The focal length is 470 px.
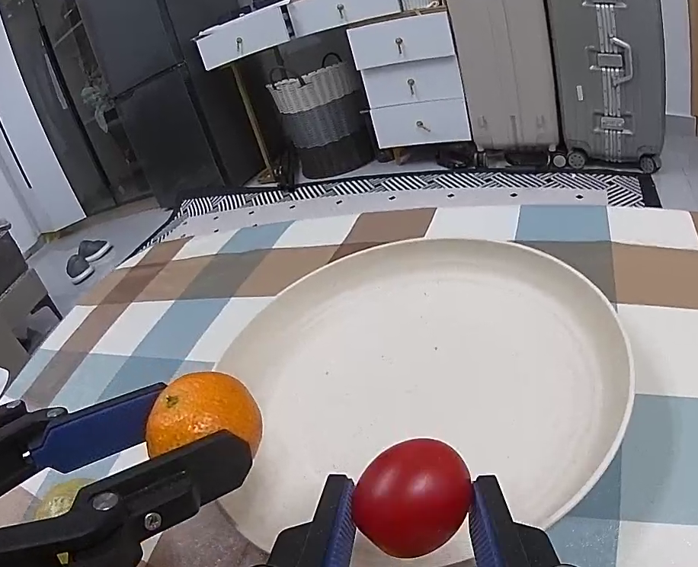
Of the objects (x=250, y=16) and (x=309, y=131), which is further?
(x=309, y=131)

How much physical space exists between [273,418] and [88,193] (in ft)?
9.535

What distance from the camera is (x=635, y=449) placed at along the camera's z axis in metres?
0.154

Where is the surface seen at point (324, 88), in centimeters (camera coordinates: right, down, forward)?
(-10.6, -73.4, 164.8)

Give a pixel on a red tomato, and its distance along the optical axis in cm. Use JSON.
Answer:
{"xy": [412, 498], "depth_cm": 9.9}

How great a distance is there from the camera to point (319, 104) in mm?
1674

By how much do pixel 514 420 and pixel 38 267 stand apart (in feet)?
10.434

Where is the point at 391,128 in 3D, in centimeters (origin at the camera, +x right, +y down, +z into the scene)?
(13.8, -56.9, 163.6)

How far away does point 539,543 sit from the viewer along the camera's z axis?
0.080 meters

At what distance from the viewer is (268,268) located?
1.201 ft

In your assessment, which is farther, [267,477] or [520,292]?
[520,292]

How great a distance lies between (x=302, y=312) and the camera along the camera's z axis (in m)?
0.271

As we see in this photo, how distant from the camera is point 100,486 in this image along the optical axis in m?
0.098

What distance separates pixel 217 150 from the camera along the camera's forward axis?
6.422 feet

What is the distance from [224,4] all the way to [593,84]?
161.8 cm

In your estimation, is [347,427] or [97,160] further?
[97,160]

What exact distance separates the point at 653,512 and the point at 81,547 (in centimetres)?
18.3

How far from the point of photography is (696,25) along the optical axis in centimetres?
124.8
